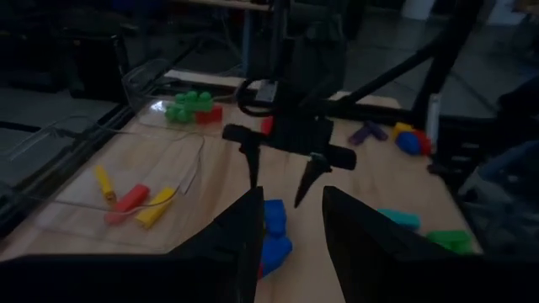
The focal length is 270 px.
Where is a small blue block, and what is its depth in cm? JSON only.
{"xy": [407, 220], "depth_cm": 46.4}
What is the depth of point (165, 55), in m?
3.094
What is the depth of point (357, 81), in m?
3.068
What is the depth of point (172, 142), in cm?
59.8
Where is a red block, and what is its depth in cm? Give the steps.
Location: (205, 118)
Edges: (196, 116), (221, 112)
Size in pixels = √((221 − 196)² + (116 − 112)²) = 25 px
Actual size ≈ 6.2 cm
Distance from the camera = focal length × actual size / size in pixels = 270 × 6.2 / 25 = 67.0 cm
